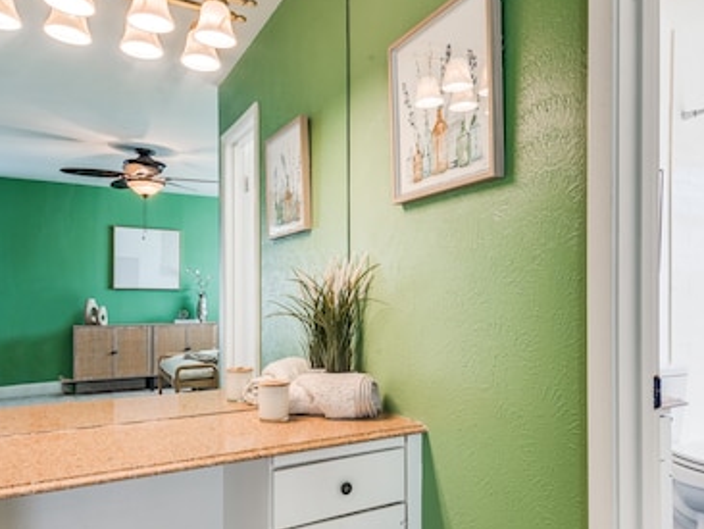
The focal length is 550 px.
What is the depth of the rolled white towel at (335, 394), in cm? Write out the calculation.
Edge pixels: (288, 393), (382, 397)
Actual size ~ 26.5 cm
Size in the image = sqrt((382 - 288)**2 + (397 - 393)**2) = 94 px
Depth = focal length * actual size / size in the image = 550 * 26.5 / 94 = 155.1 cm
